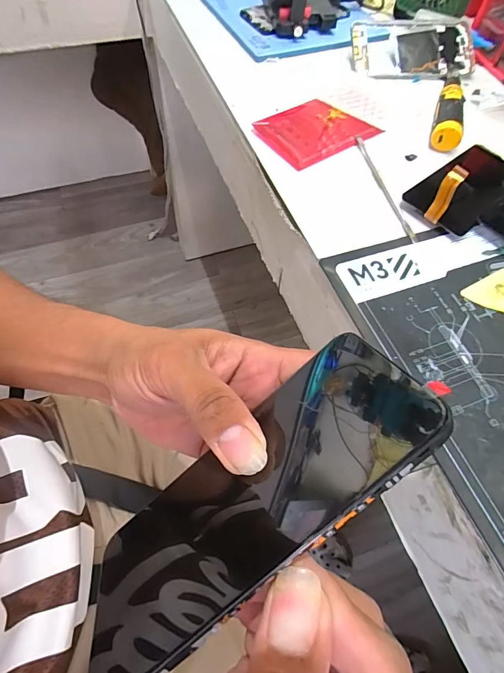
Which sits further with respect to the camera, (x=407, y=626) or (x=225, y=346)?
(x=407, y=626)

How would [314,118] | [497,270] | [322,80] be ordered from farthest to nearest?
[322,80]
[314,118]
[497,270]

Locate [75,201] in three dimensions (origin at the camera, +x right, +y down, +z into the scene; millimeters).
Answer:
(-660, -504, 1420)

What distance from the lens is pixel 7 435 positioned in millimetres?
284

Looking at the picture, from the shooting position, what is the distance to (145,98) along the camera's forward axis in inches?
46.44

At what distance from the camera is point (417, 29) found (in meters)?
0.52

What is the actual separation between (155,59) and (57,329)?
787mm

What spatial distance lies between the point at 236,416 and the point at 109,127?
1.44 metres

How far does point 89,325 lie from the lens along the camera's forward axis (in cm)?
24.6

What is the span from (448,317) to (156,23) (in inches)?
26.88

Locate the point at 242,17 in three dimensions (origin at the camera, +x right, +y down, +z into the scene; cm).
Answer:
(-1.3, -46.1, 55.0)

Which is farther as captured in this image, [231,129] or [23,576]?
[231,129]

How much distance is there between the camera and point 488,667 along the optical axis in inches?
10.46

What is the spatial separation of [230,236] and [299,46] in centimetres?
80.6

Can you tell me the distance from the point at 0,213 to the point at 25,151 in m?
0.28

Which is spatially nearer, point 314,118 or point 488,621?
point 488,621

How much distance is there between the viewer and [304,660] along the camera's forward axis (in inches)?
4.34

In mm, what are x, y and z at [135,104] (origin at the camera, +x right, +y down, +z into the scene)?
(-369, -737, 1202)

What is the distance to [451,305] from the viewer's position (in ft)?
1.06

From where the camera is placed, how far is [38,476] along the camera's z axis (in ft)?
0.93

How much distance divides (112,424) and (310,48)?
1.843 feet

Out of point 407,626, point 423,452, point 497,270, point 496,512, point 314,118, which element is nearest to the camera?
point 423,452

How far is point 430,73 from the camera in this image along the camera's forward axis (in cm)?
50.7
